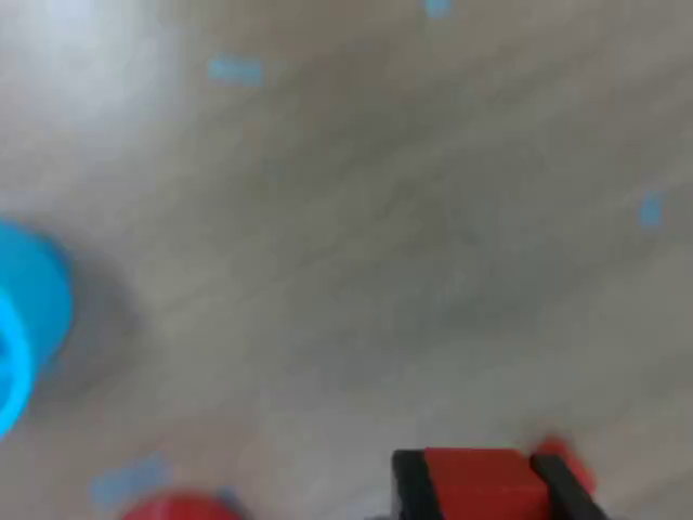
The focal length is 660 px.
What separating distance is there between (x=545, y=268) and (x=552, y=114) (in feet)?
0.25

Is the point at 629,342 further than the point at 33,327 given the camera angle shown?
Yes

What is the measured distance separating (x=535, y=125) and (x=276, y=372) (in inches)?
6.91

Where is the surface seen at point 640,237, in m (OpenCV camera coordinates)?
(0.145, -0.012, 0.328)

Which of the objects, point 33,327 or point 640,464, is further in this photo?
point 640,464

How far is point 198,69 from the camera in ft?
0.96

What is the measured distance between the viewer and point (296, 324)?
0.33m

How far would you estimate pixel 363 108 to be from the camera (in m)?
0.30

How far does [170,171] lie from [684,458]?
31.6 cm

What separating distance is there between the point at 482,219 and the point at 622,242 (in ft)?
0.23

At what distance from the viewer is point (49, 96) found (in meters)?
0.29

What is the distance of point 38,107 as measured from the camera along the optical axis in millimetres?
296

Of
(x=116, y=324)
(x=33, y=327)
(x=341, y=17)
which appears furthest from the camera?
(x=116, y=324)

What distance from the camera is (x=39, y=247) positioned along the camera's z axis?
0.31 m

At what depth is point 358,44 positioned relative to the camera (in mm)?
293

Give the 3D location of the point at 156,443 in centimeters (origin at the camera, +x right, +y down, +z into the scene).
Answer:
(-10.0, 9.6, 35.2)

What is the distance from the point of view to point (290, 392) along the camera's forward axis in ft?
1.13

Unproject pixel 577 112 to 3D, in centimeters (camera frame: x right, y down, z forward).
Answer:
(10.7, -6.9, 30.7)

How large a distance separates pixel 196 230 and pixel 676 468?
0.29 m

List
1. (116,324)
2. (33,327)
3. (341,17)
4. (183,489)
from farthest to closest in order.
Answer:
(183,489), (116,324), (341,17), (33,327)

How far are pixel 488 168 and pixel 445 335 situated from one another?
88 millimetres

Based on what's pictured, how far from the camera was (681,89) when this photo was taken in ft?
1.00

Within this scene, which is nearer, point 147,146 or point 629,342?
point 147,146
